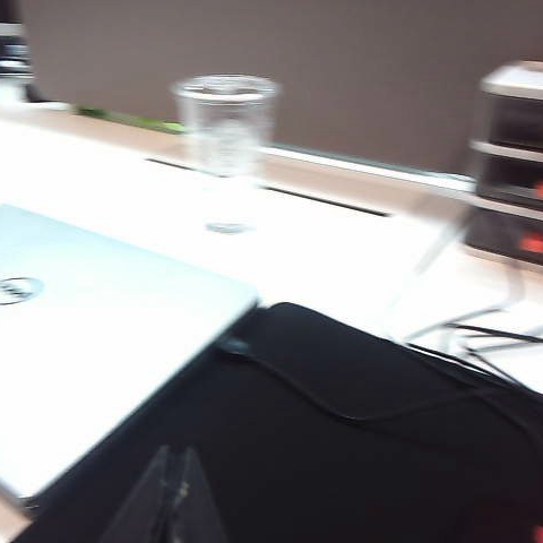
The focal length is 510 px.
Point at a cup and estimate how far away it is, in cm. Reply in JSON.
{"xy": [226, 110], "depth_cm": 45.3}
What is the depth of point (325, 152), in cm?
73.5
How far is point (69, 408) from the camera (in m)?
0.290
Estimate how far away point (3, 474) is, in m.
0.253
